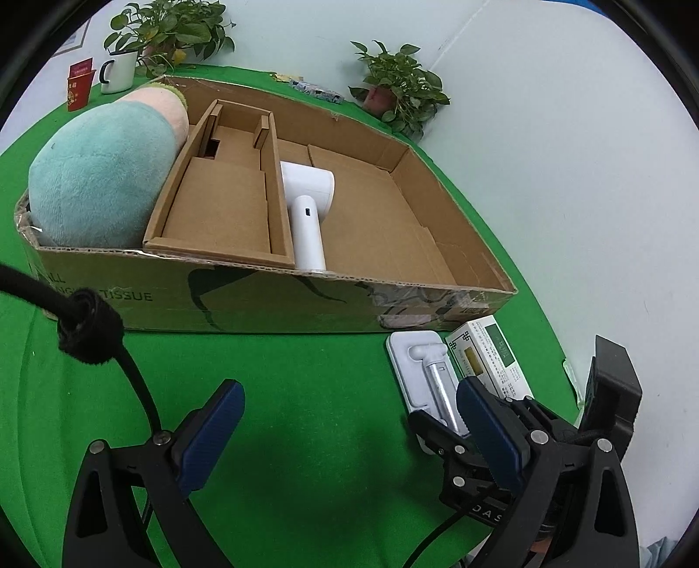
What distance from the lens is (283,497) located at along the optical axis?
12.0cm

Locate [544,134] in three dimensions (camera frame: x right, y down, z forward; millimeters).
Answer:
(546, -467, 492)

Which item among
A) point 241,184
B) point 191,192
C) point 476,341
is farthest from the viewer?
point 476,341

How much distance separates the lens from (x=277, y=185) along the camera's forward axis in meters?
0.169

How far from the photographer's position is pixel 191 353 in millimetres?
144

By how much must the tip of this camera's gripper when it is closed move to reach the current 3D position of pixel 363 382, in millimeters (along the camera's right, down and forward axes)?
(11, 24, 62)

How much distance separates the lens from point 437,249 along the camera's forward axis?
0.357 m

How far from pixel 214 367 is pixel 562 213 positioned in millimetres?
757

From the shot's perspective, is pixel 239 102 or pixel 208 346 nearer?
pixel 208 346

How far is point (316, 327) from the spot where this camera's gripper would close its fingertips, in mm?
65

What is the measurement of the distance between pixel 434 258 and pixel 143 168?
32.5cm

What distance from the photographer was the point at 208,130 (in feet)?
0.690

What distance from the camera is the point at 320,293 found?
0.156 m

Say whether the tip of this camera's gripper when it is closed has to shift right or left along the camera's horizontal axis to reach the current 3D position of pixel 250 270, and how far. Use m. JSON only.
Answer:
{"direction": "left", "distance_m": 0.048}

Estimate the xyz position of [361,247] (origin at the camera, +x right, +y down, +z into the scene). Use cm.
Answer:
(1.2, -5.6, 27.7)

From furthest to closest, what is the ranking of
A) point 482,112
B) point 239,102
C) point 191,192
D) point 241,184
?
point 482,112
point 239,102
point 241,184
point 191,192

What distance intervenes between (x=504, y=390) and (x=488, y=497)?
0.131 meters

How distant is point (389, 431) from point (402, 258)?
0.192 meters

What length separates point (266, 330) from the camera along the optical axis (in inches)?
6.88

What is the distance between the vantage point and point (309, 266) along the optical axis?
179mm

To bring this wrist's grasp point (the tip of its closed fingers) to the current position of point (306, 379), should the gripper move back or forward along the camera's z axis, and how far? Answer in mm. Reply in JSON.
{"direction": "forward", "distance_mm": 42}

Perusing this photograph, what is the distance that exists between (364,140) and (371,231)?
0.708ft

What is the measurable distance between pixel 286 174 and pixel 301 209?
3.7 cm

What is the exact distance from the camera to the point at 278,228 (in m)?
0.150

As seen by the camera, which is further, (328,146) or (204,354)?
(328,146)

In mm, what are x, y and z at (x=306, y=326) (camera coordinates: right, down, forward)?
(-29, 17, 184)
